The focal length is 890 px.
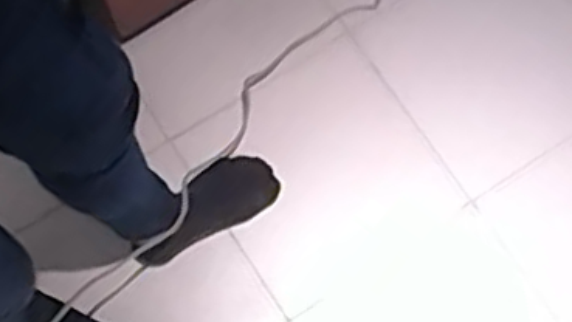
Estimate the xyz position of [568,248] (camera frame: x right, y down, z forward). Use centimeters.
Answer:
(38.2, 11.9, 120.4)

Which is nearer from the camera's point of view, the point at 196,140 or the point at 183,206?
the point at 183,206

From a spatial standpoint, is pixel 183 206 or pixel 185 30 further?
pixel 185 30

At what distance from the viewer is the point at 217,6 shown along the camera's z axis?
1280 millimetres

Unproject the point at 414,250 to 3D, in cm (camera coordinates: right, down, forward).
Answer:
(17.5, 12.1, 120.6)

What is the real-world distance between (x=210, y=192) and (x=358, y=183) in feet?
0.671

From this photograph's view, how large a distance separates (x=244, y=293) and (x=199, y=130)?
232 mm

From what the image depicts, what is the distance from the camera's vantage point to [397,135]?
1259 millimetres

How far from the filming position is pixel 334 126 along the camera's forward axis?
1252 millimetres

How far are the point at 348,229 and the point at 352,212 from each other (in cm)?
2.5

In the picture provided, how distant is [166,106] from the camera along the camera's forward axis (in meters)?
1.238

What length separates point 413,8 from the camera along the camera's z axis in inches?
52.96

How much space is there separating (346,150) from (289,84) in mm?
123

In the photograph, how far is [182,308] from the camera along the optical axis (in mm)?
1173

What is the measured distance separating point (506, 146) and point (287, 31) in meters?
0.350

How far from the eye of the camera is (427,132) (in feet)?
4.158

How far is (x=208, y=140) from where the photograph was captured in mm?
1233

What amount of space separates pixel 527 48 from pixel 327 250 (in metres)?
0.424

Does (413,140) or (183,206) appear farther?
(413,140)

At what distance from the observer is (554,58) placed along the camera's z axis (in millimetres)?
1307

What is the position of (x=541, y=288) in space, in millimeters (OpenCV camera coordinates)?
(341, 170, 1181)
